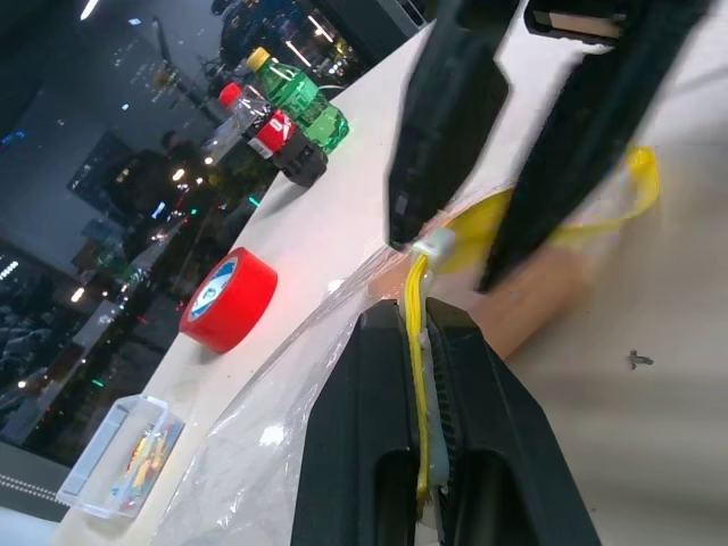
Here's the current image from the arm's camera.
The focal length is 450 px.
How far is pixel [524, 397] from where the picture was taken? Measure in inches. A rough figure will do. About 3 inches.
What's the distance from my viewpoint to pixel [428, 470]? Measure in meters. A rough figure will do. Close to 0.06 meters.
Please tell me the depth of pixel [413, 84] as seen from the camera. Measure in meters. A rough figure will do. About 0.10 meters.
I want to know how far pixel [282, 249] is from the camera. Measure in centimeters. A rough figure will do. The camera is 50 centimeters from pixel [282, 249].
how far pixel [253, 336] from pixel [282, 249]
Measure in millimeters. Somewhere around 119 millimeters.
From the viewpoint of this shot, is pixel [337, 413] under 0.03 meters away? no
